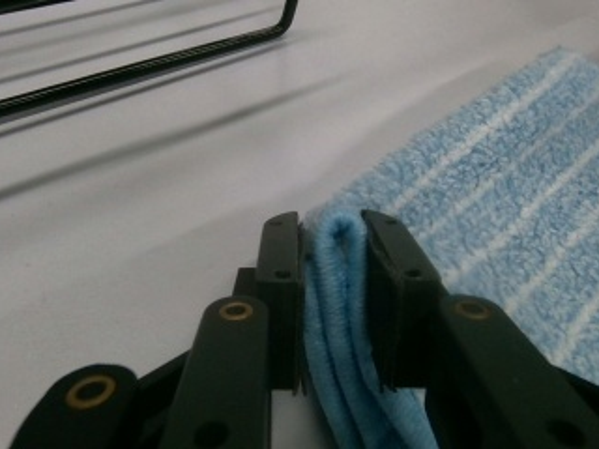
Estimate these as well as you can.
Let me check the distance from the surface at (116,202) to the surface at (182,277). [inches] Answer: Somewhere around 1.1 in.
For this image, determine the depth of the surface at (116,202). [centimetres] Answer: Maybe 11.2 cm.
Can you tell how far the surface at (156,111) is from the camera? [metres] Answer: Close to 0.127 m.
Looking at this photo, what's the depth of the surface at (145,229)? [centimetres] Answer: It's 11.1 cm away.
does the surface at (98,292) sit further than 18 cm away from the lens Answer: No.
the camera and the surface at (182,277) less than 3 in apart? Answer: No.
